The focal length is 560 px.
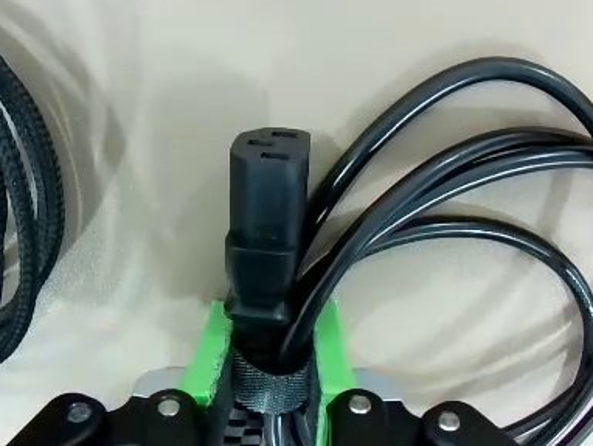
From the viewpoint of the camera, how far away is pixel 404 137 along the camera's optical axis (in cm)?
14.4

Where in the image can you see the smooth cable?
(495, 205)

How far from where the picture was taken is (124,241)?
0.480ft

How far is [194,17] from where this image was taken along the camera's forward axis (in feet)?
0.416

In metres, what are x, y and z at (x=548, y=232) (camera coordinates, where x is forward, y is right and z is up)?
(0.159, 0.076, -0.003)

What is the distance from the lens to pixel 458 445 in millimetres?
95

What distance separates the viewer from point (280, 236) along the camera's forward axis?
4.80 inches

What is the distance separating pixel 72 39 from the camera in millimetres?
125

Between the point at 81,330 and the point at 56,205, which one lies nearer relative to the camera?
the point at 56,205

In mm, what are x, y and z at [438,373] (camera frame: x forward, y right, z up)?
(175, 46, -48)

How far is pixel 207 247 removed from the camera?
0.491ft

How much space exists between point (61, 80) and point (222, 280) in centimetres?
6.8

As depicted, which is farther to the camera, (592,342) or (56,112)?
(592,342)

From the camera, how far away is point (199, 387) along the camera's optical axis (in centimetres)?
11.2

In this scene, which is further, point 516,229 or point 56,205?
point 516,229

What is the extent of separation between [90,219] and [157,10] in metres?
0.057

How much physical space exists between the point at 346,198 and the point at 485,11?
6.1 centimetres

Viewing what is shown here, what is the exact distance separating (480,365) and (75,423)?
5.10 inches
